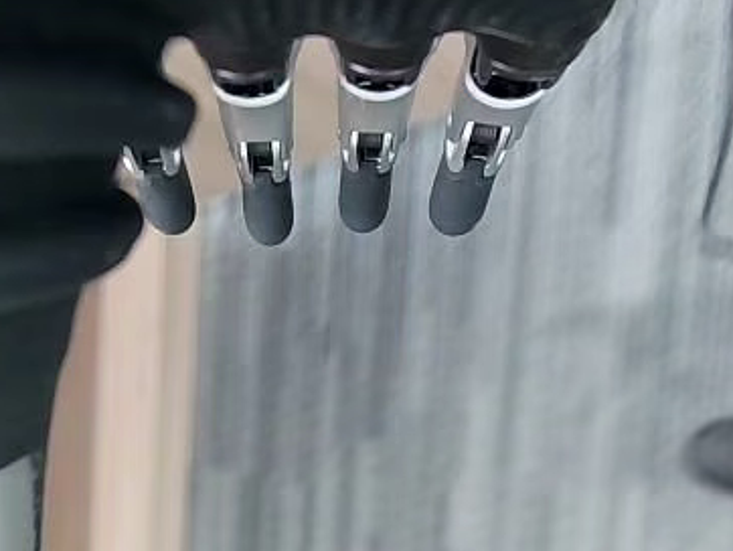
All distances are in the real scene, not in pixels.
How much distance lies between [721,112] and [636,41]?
0.318 feet

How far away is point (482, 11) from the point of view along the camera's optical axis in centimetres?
8.5

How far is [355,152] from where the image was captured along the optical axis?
16.4 cm

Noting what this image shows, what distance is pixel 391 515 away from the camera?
69.6 cm

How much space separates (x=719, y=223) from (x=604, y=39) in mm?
196

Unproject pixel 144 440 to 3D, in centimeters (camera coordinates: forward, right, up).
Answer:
(77.4, -28.4, -21.2)

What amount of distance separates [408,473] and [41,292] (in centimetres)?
68.1

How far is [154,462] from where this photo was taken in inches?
30.34

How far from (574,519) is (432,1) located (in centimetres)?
63.0

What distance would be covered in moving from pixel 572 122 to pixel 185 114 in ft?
2.123

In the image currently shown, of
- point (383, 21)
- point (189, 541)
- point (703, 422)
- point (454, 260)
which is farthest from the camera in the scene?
point (189, 541)

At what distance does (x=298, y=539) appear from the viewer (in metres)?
0.740

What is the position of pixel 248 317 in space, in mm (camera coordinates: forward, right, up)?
(804, -149, -52)

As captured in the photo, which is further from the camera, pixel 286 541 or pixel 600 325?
pixel 286 541

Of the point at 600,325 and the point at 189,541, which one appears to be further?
the point at 189,541

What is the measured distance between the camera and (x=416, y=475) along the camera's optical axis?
0.690 metres

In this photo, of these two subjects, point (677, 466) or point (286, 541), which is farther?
point (286, 541)

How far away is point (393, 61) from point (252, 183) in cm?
4.9

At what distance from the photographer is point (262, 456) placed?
0.774 meters

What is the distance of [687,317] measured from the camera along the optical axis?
0.610 metres

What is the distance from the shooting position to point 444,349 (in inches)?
27.24

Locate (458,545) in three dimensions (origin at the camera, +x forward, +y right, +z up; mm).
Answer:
(663, 96, -280)

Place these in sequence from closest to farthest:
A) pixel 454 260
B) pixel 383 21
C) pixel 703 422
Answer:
pixel 383 21, pixel 703 422, pixel 454 260
